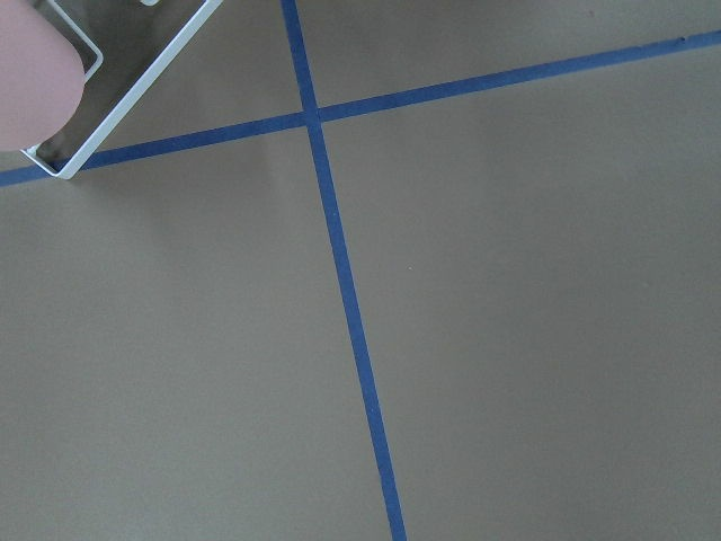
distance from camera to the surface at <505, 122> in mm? 363 mm
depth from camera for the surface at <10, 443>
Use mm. 354 mm
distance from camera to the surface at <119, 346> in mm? 356 mm
